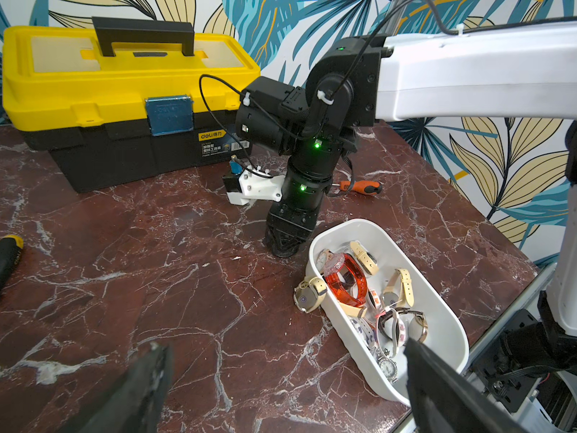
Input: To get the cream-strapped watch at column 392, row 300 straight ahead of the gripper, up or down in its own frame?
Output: Shift down.
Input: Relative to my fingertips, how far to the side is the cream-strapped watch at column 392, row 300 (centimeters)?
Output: My estimate is 17.8 cm to the right.
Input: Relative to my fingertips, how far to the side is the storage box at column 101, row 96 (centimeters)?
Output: My estimate is 24.7 cm to the left.
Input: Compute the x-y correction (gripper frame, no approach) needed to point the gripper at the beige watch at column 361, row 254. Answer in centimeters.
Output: Move 12.2 cm to the right and 14.7 cm down.
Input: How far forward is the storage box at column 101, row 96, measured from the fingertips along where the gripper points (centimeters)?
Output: Looks like 29.1 cm.
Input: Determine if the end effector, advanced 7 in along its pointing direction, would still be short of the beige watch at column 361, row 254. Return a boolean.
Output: True
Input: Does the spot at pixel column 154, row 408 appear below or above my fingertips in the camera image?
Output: The spot at pixel column 154, row 408 appears below the fingertips in the camera image.
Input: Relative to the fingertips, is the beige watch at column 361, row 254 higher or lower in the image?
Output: In the image, the beige watch at column 361, row 254 appears higher than the fingertips.
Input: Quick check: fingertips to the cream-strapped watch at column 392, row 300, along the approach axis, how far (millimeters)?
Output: The cream-strapped watch at column 392, row 300: 242 mm.
